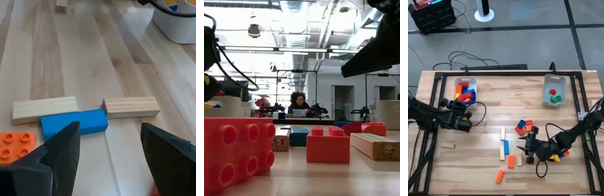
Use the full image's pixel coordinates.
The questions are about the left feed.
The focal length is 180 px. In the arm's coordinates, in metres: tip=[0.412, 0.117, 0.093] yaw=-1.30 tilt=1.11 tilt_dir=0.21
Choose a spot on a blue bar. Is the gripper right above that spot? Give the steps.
Blue bar: pixel (90, 119)
Going straight down, the gripper lands at: (93, 181)
Offset right in the picture ~ -0.006 m
Offset up in the picture ~ 0.063 m
Picture right, in the arm's axes = (cos(yaw), sin(yaw)) = (cos(-1.30), sin(-1.30)) = (0.267, -0.964)
Picture up, in the arm's axes = (-sin(yaw), cos(yaw)) = (0.964, 0.267)
Move = offset right * picture right + offset up * picture up = -0.006 * (0.267, -0.964) + 0.063 * (0.964, 0.267) = (0.059, 0.023) m
Target = tip + move = (0.412, 0.117) + (0.059, 0.023) = (0.471, 0.140) m
Distance to move = sqrt(0.059**2 + 0.023**2) = 0.063 m
Lined up (within 0.02 m)? 0.063 >= 0.02, so no
